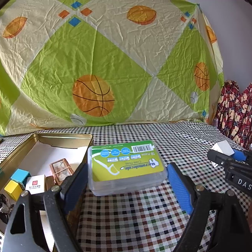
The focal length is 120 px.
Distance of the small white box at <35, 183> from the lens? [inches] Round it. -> around 6 in
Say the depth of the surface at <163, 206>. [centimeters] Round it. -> around 16 cm
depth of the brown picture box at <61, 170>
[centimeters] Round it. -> around 20 cm
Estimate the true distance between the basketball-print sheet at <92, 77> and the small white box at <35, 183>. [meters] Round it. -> around 0.36 m
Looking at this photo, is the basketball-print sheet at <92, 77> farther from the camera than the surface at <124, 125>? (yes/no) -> no
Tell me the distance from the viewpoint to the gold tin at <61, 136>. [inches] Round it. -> around 12 in
